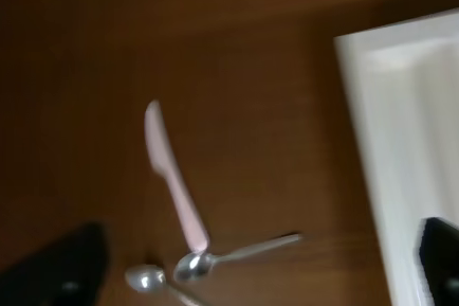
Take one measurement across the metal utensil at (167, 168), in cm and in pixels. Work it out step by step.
Physical size ≈ 17.1 cm
Endpoints: (146, 110), (199, 252)
Size in the image = √((199 − 146)² + (252 − 110)²) = 152 px
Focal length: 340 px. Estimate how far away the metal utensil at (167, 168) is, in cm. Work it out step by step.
Depth = focal length × physical size / size in the image = 340 × 17.1 / 152 = 38.3 cm
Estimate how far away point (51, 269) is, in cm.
7.2
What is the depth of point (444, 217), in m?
0.33
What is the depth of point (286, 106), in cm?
36.9
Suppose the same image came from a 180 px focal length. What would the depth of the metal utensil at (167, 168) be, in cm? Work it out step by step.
Depth = focal length × physical size / size in the image = 180 × 17.1 / 152 = 20.3 cm
